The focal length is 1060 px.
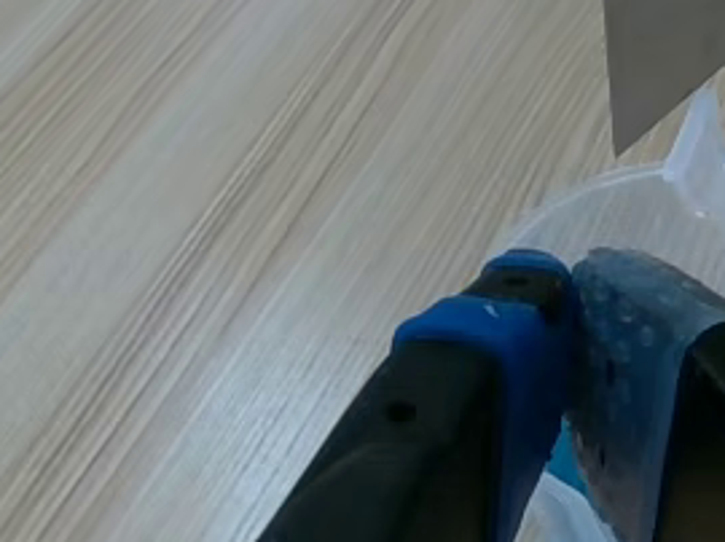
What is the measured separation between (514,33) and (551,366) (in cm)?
31.3

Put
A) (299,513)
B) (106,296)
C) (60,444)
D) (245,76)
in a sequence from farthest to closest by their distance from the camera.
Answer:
1. (245,76)
2. (106,296)
3. (60,444)
4. (299,513)

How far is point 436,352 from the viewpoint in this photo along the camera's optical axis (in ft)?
0.34

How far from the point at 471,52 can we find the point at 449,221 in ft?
0.28

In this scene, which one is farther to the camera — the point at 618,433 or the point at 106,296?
the point at 106,296

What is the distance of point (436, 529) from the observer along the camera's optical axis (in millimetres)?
87

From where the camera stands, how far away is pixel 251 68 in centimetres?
43.2

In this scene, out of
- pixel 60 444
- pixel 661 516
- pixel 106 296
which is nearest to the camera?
pixel 661 516

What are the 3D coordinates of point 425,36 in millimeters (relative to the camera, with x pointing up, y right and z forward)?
(93, 26, 423)

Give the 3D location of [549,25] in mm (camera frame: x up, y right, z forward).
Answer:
(96, 73, 412)

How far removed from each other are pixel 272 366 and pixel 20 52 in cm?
21.5

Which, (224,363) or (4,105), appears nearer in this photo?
(224,363)

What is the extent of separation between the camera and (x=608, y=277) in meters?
0.12

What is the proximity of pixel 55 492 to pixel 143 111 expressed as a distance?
0.544 ft

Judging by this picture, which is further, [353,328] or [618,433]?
[353,328]

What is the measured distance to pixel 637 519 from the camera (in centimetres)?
11.4

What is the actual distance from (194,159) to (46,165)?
0.06 metres

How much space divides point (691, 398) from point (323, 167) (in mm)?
295

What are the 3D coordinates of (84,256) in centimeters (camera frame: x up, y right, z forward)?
(0.5, -9.7, 38.5)

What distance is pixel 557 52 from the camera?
401 millimetres

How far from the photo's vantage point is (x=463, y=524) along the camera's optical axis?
97 millimetres

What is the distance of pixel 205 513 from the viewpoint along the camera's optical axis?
31.0 centimetres

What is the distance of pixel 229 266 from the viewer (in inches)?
14.51
